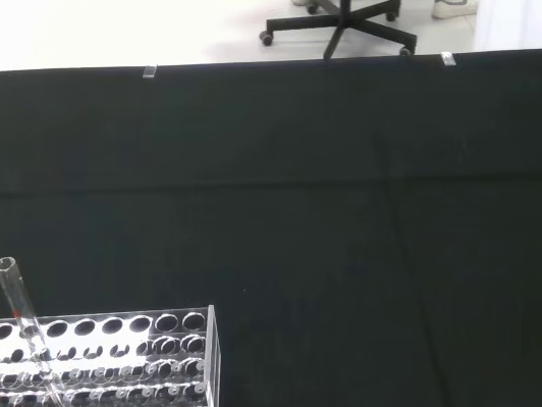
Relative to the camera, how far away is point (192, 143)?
2.940 ft

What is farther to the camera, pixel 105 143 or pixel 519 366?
pixel 105 143

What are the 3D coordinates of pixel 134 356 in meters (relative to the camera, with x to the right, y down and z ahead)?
(-0.118, 0.133, 0.543)

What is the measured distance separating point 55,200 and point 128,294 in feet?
0.666

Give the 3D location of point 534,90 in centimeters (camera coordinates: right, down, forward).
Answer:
(41.8, -18.0, 99.0)

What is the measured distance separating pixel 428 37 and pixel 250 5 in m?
0.807

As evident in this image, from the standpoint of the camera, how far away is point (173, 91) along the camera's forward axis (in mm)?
1013

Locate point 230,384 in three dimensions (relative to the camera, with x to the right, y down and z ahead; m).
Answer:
(-0.038, 0.170, 0.584)

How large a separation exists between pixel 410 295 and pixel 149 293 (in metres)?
0.281

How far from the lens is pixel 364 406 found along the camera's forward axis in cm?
56.2

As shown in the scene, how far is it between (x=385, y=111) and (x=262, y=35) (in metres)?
1.579

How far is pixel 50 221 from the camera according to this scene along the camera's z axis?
769 mm

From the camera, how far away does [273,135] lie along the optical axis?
2.978 feet

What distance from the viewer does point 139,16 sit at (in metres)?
2.680

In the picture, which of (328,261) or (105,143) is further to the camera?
(105,143)

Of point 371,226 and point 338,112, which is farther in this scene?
point 338,112

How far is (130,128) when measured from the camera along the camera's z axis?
93.0 cm

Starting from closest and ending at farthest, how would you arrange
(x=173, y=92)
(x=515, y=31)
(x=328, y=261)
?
(x=328, y=261), (x=173, y=92), (x=515, y=31)

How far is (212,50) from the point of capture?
2.435 metres

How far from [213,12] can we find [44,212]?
208.4 cm

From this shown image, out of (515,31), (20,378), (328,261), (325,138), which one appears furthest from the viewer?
(515,31)

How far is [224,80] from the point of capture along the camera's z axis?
103.6 centimetres

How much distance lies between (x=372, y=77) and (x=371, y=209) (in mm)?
342
